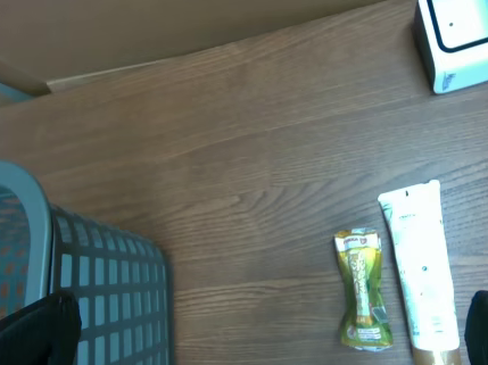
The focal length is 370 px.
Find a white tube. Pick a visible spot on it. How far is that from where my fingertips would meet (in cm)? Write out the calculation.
Where the fingertips would meet: pixel (263, 311), depth ≈ 9.5 cm
White tube: pixel (410, 204), depth ≈ 44.6 cm
Ahead = object depth − fingertip depth = 44.6 − 9.5 = 35.1 cm
Right of the fingertips ≈ 17.4 cm
Down from the fingertips ≈ -0.5 cm
Distance = √(ahead² + right² + down²) = √(35.1² + 17.4² + (-0.5)²) = 39.2 cm
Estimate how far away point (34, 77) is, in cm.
70.8
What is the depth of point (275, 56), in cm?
57.4
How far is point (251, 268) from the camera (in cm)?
50.7
